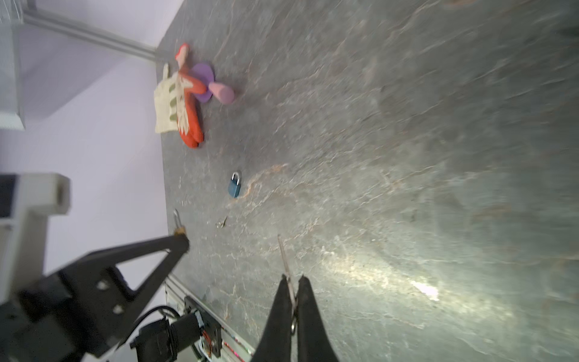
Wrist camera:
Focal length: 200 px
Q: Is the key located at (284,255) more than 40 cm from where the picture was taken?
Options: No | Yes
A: No
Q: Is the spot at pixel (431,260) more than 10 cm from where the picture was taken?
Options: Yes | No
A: Yes
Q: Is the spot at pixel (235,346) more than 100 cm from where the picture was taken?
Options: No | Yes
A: No
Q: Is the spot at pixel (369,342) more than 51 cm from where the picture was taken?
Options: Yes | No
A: No
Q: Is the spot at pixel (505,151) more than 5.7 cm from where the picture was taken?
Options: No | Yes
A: Yes
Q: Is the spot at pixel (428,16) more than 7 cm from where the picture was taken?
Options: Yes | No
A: Yes
